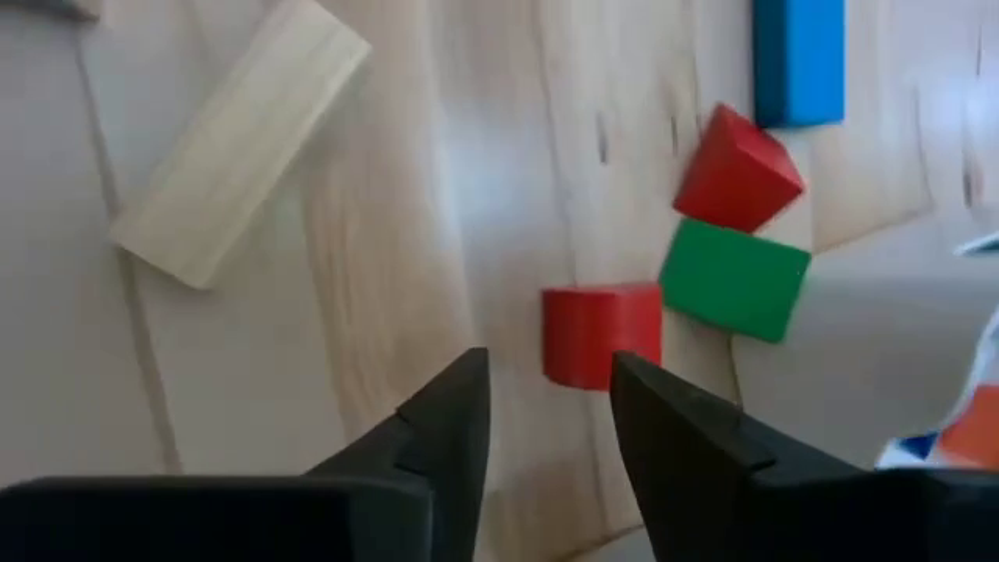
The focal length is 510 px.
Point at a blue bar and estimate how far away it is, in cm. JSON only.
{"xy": [796, 61], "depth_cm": 16.1}
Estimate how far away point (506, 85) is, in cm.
15.3
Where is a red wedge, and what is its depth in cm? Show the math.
Location: (737, 169)
Edge pixels: (693, 154), (791, 201)
Size in the image = sqrt((791 - 693)^2 + (201 - 154)^2) = 109 px
Real size: about 3.4 cm
Depth = focal length * real size / size in the image = 510 * 3.4 / 109 = 15.9 cm
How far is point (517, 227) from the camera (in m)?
0.16
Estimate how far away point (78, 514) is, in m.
0.04
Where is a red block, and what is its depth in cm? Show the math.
Location: (601, 331)
Edge pixels: (542, 336), (661, 336)
Size in the image = 661 - 542 = 119 px
Real size: about 3.6 cm
Depth = focal length * real size / size in the image = 510 * 3.6 / 119 = 15.4 cm
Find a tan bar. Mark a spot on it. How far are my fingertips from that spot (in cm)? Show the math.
Where the fingertips would meet: at (555, 369), depth: about 10.9 cm
Tan bar: at (242, 142), depth: about 12.3 cm
Forward = object depth - fingertip depth = 12.3 - 10.9 = 1.4 cm
Right of the fingertips: about -7.5 cm
Down from the fingertips: about -5.3 cm
Straight-line distance = sqrt(forward^2 + right^2 + down^2) = sqrt(1.4^2 + (-7.5)^2 + (-5.3)^2) = 9.3 cm
